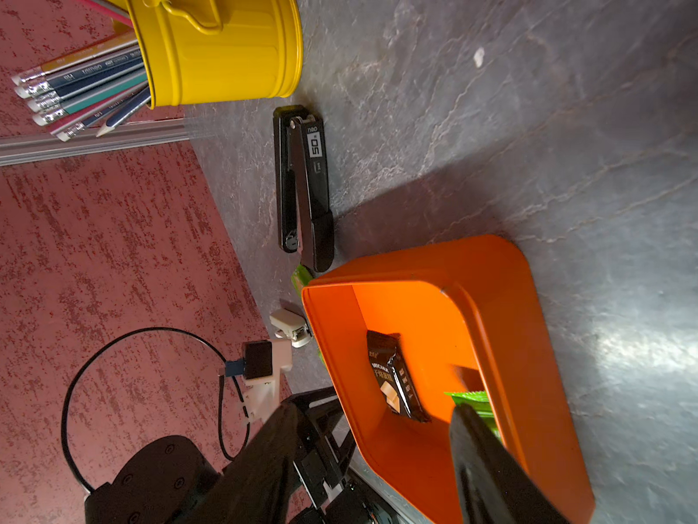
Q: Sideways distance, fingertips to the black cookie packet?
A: Right: 1.6 cm
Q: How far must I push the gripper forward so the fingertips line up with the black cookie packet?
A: 14.4 cm
